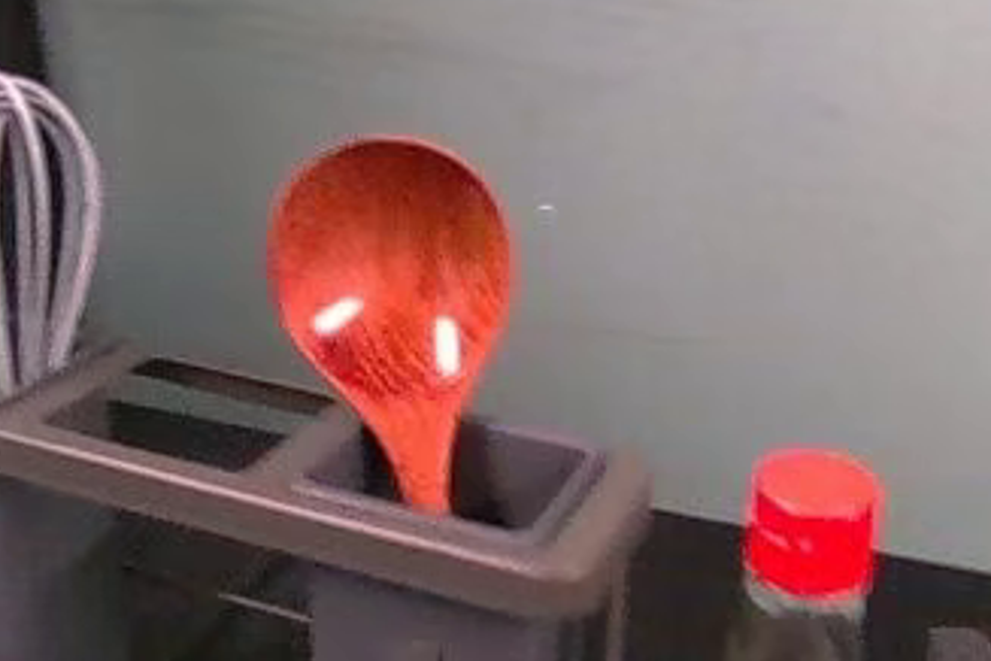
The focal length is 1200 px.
- How wide does the red cap measure?
A. 5.4 centimeters
B. 2.8 centimeters
C. 1.4 centimeters
- B
- Estimate how far the wooden spoon at pixel <386, 228> lies from the red cap at pixel <810, 504> in the physical scene.
A. 7.7 centimeters
B. 12.4 centimeters
C. 20.0 centimeters
D. 4.7 centimeters
- B
